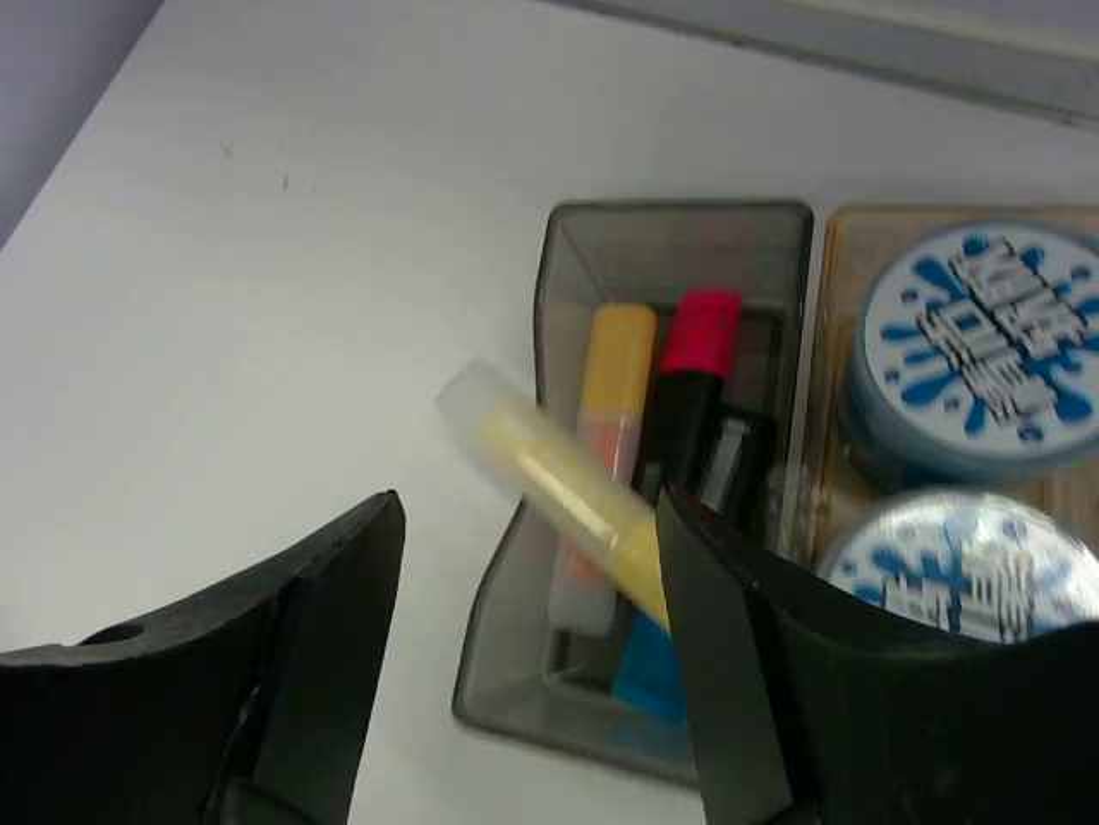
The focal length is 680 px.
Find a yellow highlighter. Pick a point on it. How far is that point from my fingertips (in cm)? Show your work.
Where the fingertips would meet: at (529, 505), depth ≈ 14.9 cm
Yellow highlighter: at (524, 447), depth ≈ 20.8 cm
Ahead = object depth - fingertip depth = 20.8 - 14.9 = 5.9 cm
Right of the fingertips ≈ -0.4 cm
Down from the fingertips ≈ -1.0 cm
Total distance = √(ahead² + right² + down²) = √(5.9² + (-0.4)² + (-1.0)²) = 6.0 cm
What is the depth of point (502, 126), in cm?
31.9
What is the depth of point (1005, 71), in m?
0.26
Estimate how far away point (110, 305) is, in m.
0.37
